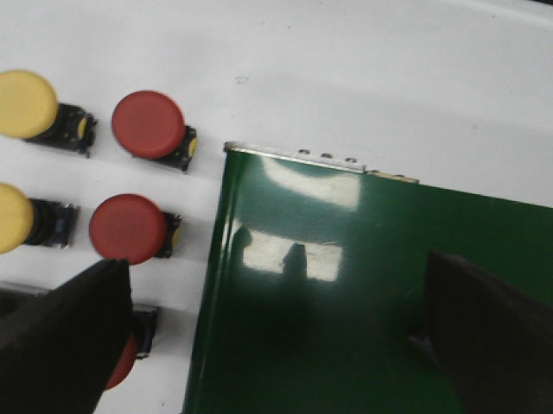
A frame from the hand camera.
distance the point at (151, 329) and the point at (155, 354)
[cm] 2.7
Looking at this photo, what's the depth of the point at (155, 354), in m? 0.283
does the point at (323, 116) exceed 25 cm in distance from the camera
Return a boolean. true
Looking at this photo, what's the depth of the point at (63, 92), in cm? 29.5
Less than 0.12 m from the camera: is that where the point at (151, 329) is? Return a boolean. false
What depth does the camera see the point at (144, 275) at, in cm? 28.7
